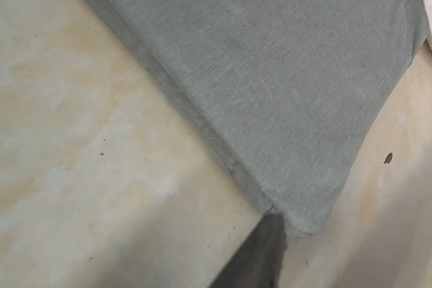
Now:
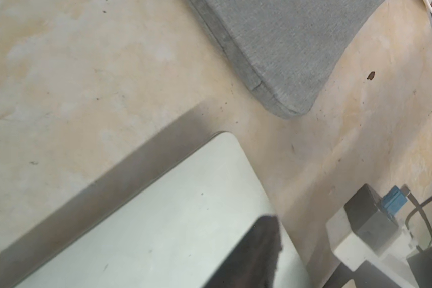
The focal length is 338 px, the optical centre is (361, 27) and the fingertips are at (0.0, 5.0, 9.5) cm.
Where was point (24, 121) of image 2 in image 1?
out of view
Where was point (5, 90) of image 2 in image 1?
out of view
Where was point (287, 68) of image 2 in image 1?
[300, 185]
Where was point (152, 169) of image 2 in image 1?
out of view
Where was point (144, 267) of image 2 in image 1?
out of view
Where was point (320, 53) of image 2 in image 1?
[336, 158]
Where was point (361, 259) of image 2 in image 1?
out of view
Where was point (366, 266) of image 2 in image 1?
out of view
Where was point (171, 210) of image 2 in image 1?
out of view
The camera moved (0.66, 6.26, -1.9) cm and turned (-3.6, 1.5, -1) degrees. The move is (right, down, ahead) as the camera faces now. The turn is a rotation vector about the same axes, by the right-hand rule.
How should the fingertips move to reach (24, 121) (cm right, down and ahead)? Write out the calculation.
Same point in image 1: out of view, so can't triangulate
Depth ≈ 17.8 cm
Right of the camera ≈ -17.9 cm
Down from the camera ≈ 4.6 cm
From the fingertips = (right, down, depth) − fingertips = (-17.9, 4.6, 17.8) − (0.0, 5.0, 9.5) = (-17.9, -0.4, 8.3) cm
If I closed now, would that point be between the fingertips? no
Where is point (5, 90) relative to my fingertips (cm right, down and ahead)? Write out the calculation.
Same point in image 1: out of view, so can't triangulate
Depth ≈ 17.4 cm
Right of the camera ≈ -18.4 cm
Down from the camera ≈ 3.0 cm
From the fingertips = (right, down, depth) − fingertips = (-18.4, 3.0, 17.4) − (0.0, 5.0, 9.5) = (-18.4, -2.0, 7.9) cm
If I closed now, would that point be between the fingertips? no
